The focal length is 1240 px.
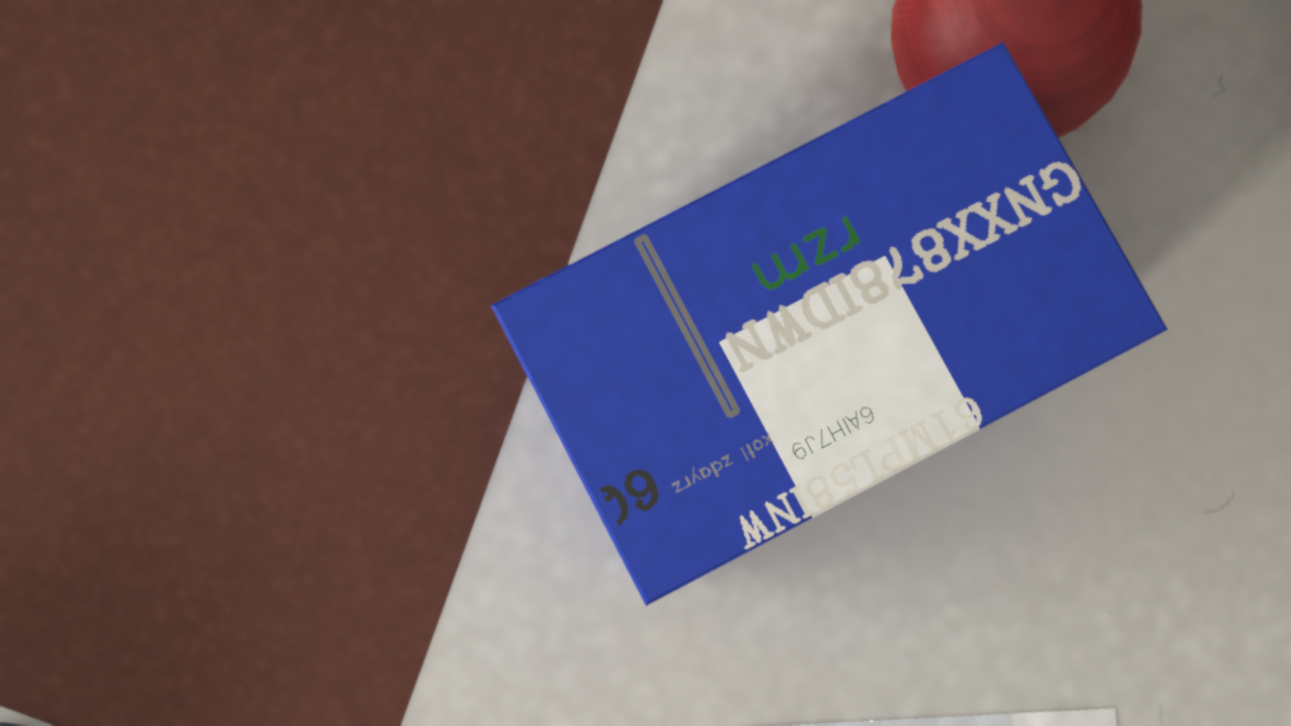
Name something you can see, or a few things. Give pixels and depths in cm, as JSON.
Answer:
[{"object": "box", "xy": [826, 322], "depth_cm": 25.9}]

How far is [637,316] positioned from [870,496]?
114 millimetres

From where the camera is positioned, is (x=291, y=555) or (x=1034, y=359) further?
(x=291, y=555)

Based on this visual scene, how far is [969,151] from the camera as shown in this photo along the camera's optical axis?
263mm

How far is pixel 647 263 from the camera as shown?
0.260m

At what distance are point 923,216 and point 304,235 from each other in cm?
17.7

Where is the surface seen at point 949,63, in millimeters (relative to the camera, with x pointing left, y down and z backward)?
(-75, -74, -307)

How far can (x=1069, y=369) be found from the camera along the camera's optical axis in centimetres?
25.8

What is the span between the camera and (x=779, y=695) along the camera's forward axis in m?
0.336

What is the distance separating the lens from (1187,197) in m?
0.350

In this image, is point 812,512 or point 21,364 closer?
point 812,512

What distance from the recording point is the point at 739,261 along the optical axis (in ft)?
0.854

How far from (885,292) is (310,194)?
6.84 inches

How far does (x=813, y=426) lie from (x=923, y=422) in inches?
0.89

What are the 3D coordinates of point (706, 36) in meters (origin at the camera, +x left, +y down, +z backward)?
(-0.017, -0.093, -0.355)

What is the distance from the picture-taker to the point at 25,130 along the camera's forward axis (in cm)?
35.2

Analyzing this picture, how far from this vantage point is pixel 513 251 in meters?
0.348

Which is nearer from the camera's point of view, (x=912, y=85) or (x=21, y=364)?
(x=912, y=85)
